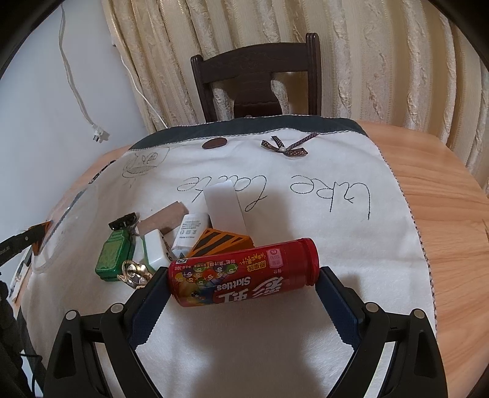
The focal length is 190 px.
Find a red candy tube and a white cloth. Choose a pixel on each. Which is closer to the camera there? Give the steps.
Red candy tube: pixel (244, 275), depth ≈ 9.8 cm
White cloth: pixel (305, 214), depth ≈ 17.7 cm
Depths: 9.8 < 17.7
Closer: red candy tube
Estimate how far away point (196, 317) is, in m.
0.127
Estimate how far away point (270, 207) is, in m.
0.193
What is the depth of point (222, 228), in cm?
17.1
